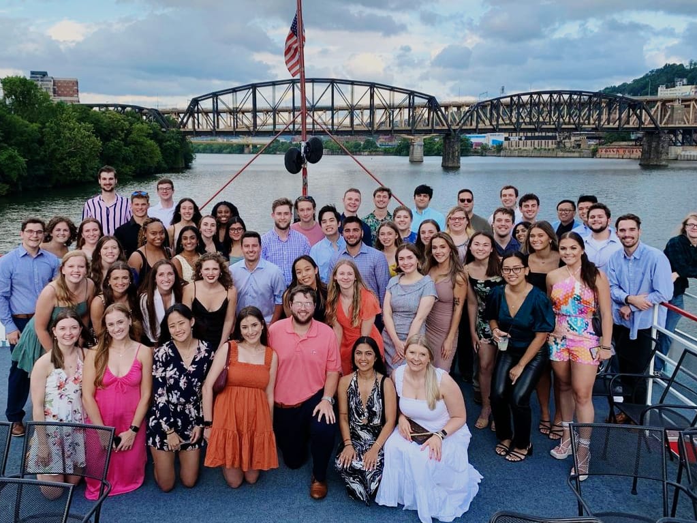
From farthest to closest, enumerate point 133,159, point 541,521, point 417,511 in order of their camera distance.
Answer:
point 133,159
point 417,511
point 541,521

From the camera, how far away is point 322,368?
11.2 ft

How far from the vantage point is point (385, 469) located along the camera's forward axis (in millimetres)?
3155

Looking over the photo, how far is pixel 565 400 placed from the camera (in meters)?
3.78

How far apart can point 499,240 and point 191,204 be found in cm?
282

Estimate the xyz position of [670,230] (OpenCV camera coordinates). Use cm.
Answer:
(1289, -123, 2135)

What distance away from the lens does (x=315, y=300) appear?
3.69 meters

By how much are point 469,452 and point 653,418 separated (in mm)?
1184

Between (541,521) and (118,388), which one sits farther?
(118,388)

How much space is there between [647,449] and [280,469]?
85.7 inches

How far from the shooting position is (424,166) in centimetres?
6838

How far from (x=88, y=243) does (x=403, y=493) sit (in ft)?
9.97

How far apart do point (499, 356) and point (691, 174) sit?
56.9m

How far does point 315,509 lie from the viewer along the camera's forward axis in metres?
3.14

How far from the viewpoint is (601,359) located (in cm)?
343

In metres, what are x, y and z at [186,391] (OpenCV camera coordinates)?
(-0.98, 0.78, 3.24)

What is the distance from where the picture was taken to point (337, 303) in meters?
3.74

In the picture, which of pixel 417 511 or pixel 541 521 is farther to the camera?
pixel 417 511

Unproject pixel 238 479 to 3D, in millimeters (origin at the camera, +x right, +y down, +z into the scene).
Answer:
(-683, 1354, 3342)

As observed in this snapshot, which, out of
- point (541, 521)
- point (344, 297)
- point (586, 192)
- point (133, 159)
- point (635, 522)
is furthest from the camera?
point (133, 159)

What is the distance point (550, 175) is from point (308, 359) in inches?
1992

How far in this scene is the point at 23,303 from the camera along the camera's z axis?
13.3 ft

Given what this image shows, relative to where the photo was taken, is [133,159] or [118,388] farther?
[133,159]
